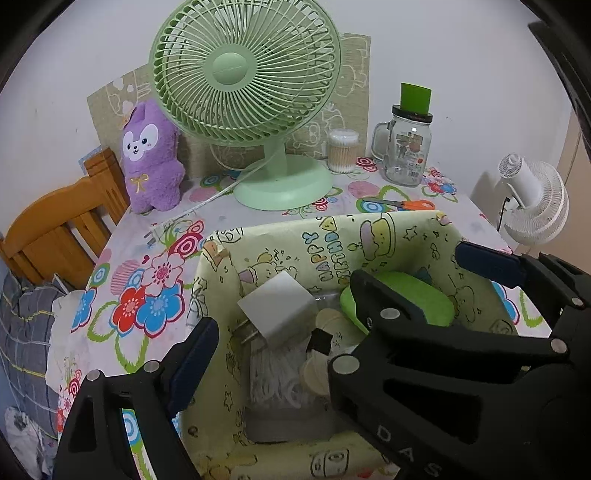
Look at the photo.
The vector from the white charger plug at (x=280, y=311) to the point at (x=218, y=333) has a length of 55 millimetres.
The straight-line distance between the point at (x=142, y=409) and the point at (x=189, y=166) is 487 millimetres.
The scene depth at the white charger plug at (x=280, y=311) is 152 millimetres.
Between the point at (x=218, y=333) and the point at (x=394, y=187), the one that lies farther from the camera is the point at (x=394, y=187).
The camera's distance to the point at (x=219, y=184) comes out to 423 millimetres.
